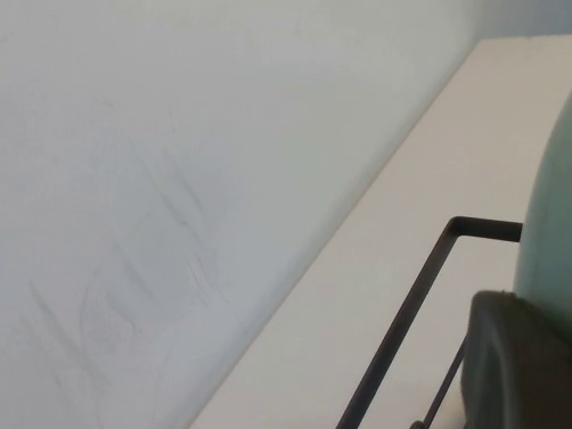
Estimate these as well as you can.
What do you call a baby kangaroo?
a joey
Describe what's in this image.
A tilted close view of pale, plain surfaces with faint grey streaks on the left, a thin black bar frame, and blurry dark and pale green shapes at the right edge.
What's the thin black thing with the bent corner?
a black bar or frame
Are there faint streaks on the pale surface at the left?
Yes, there are faint grey streaks on it.
depth from camera for the bare pale wall at (146, 146)
(in m) Use a full sentence.
The distance between the camera and the bare pale wall at (146, 146) comes out to 0.416 meters.
Pick the nearer of the point at (325, 244) and the point at (68, 371). Use a full sentence.
Out of the point at (325, 244) and the point at (68, 371), closest to the camera is the point at (68, 371).
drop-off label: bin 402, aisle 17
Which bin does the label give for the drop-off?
The label says bin 402.
